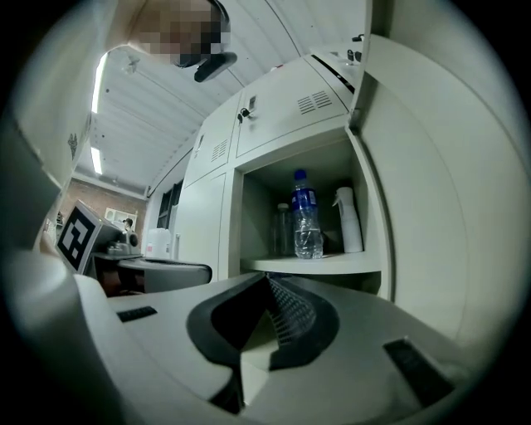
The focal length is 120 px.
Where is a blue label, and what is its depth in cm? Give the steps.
Pixel: (304, 199)
Endpoints: (292, 200), (315, 197)
Size in pixels = √((315 - 292)² + (200 - 197)²) = 23 px
Actual size ≈ 5.6 cm
Distance from the camera = focal length × actual size / size in pixels = 120 × 5.6 / 23 = 29.2 cm
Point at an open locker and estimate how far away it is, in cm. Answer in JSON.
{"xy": [319, 264], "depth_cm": 19.0}
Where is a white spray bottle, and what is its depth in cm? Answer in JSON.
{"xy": [348, 220], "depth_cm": 32.2}
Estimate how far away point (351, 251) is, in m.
0.30
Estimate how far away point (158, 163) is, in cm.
211.9
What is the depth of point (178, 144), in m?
1.80
